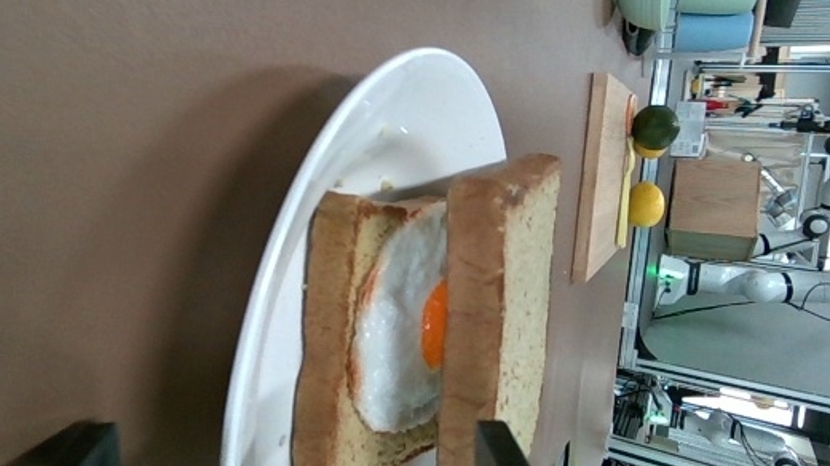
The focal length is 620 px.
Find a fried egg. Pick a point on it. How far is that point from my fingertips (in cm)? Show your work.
Where the fingertips would meet: at (298, 435), depth ~ 16.4 cm
Fried egg: at (401, 315), depth ~ 21.8 cm
Forward = object depth - fingertip depth = 21.8 - 16.4 = 5.4 cm
Right of the fingertips ~ 3.3 cm
Down from the fingertips ~ -2.2 cm
Straight-line distance = sqrt(forward**2 + right**2 + down**2) = sqrt(5.4**2 + 3.3**2 + (-2.2)**2) = 6.7 cm
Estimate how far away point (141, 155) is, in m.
0.148
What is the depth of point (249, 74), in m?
0.179
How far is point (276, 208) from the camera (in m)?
0.198
